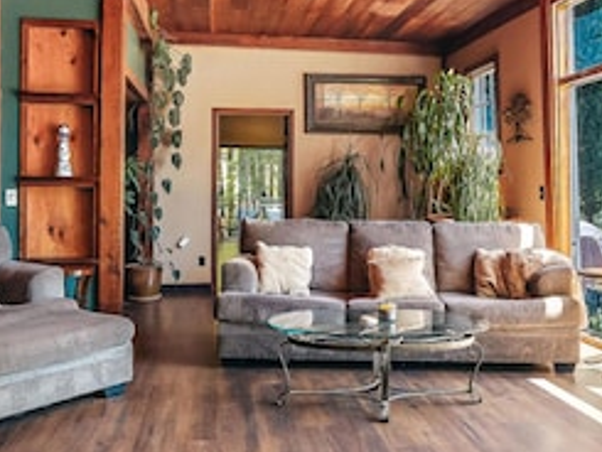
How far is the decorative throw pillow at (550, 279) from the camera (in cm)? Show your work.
Endpoints: (527, 281), (579, 281)
Physical span ~ 34.8 cm
Span in pixels = 579 - 527 = 52 px
Focal length ~ 690 px
Depth = focal length * physical span / span in pixels = 690 * 34.8 / 52 = 461.8 cm
